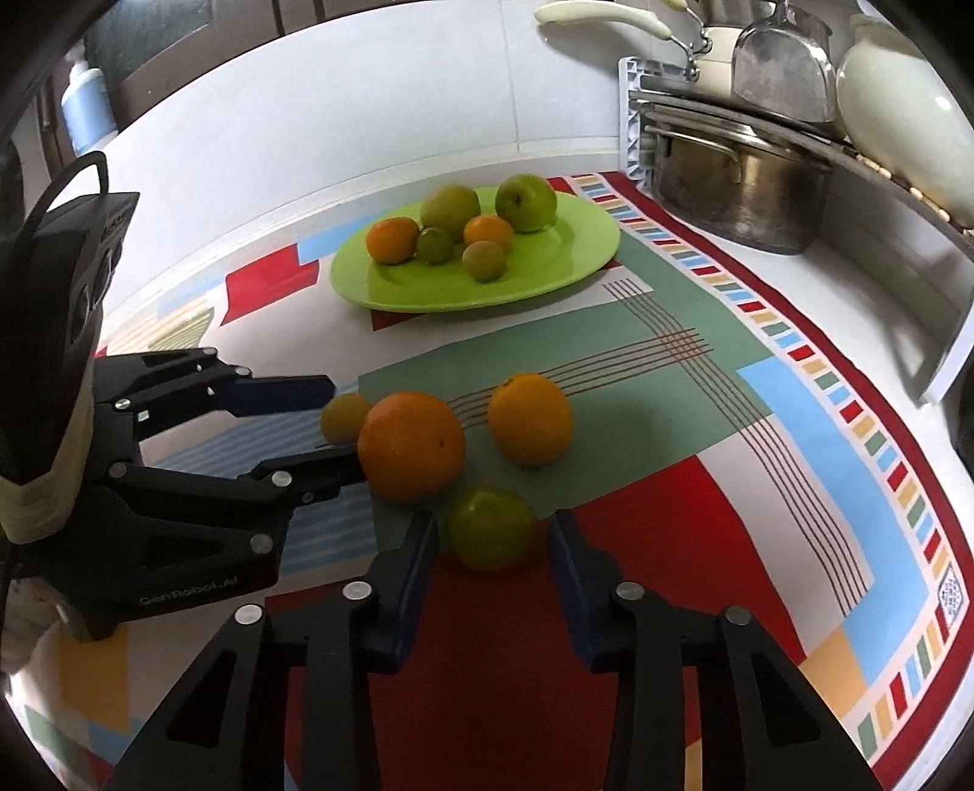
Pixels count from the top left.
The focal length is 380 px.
If the image is covered over from the bottom upward, is the green round fruit at column 434, row 245 hidden before the orange at column 411, row 437?
Options: yes | no
no
Using a heat-style depth colormap where near is light and far is dark, would the green round fruit at column 434, row 245 or the orange at column 411, row 437 be the lighter patch? Answer the orange at column 411, row 437 or the green round fruit at column 434, row 245.
Options: the orange | the green round fruit
the orange
